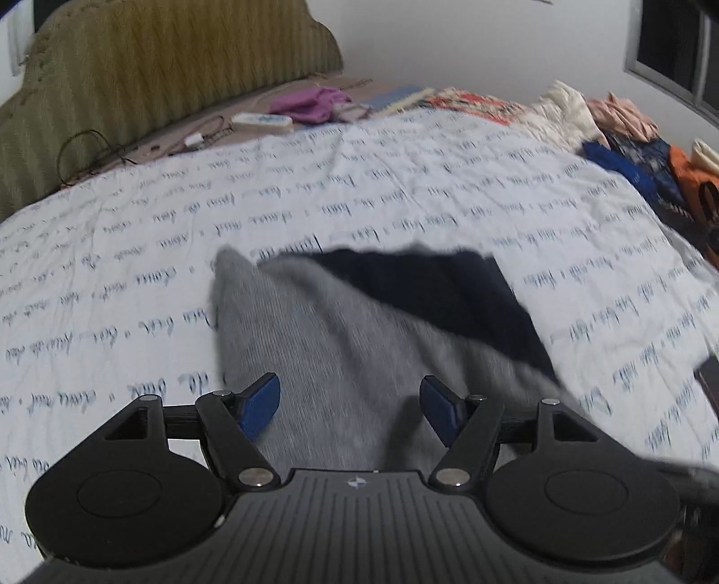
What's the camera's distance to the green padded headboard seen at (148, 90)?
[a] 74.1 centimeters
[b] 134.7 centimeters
a
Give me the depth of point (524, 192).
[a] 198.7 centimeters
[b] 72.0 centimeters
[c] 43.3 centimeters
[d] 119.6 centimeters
c
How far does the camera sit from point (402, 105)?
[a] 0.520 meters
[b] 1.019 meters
b
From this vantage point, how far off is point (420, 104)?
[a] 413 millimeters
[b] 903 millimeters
b
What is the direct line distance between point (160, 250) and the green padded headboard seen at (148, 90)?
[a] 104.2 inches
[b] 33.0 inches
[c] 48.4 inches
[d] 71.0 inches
b
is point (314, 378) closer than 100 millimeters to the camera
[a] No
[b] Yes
a
